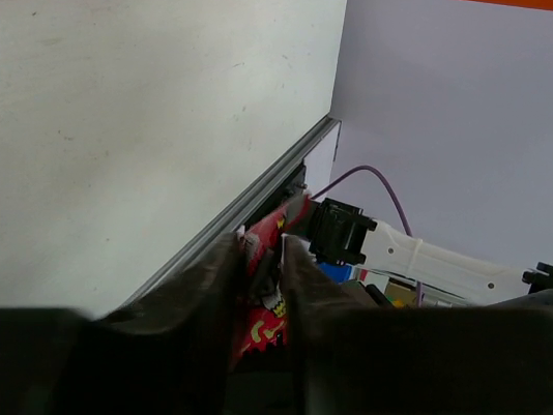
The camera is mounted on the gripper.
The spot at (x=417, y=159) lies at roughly 784 mm from the camera.
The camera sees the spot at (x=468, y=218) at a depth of 801 mm.
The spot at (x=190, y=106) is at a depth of 335 mm.
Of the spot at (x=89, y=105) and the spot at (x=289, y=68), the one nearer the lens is the spot at (x=89, y=105).
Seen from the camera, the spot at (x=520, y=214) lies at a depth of 754 mm.
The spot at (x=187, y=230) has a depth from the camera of 398 mm.
